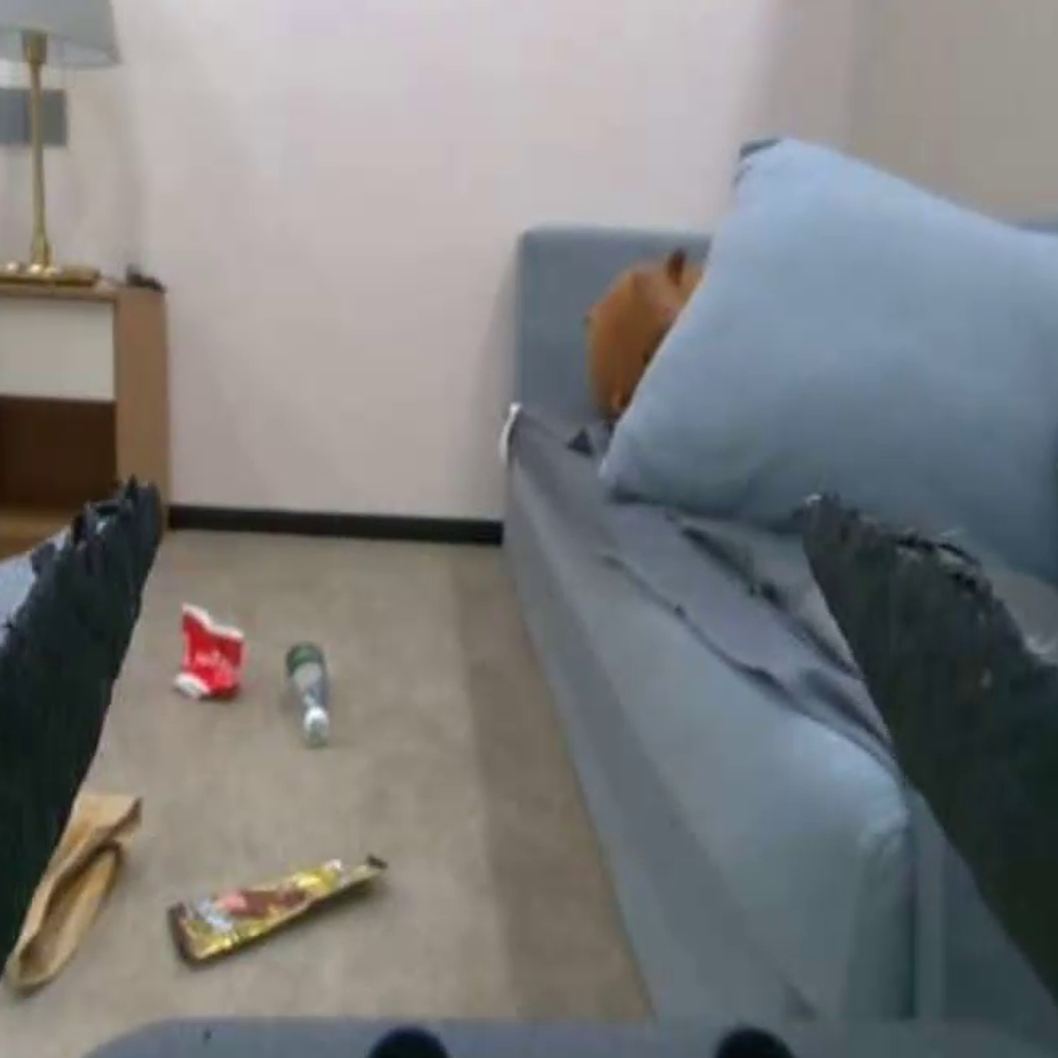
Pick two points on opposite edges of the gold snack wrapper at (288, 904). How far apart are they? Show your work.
True size ~ 21.0 cm
Edge pixels: (174, 937), (374, 880)
Apparent size = sqrt((374 - 174)**2 + (937 - 880)**2) = 208 px
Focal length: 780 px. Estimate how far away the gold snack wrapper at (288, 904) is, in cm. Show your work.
Distance = focal length * true size / apparent size = 780 * 21.0 / 208 = 78.8 cm
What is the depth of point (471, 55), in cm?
178.8
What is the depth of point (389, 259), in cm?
185.4
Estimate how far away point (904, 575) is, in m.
0.10
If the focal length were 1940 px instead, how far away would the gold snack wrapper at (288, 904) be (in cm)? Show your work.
Distance = focal length * true size / apparent size = 1940 * 21.0 / 208 = 195.9 cm
